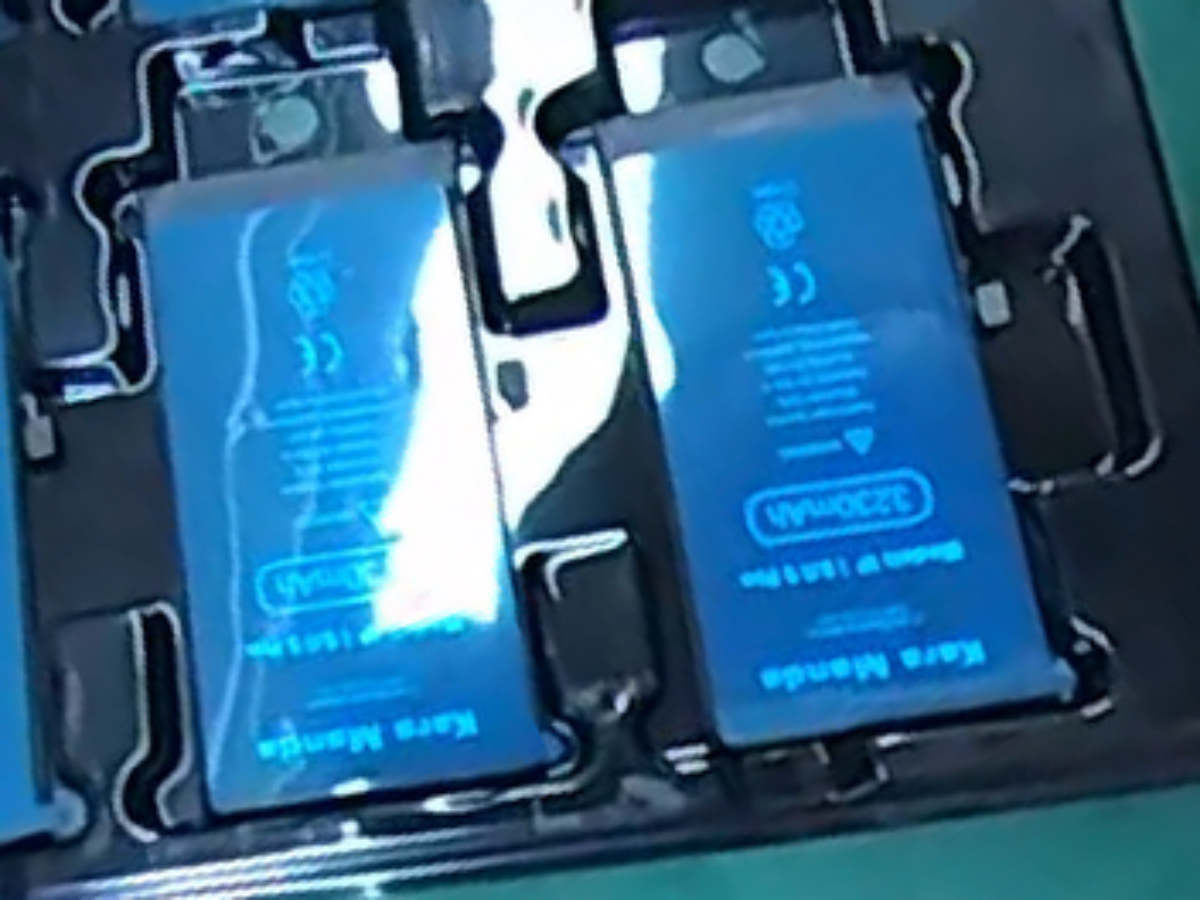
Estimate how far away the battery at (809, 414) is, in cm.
26.9
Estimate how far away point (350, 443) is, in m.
0.267
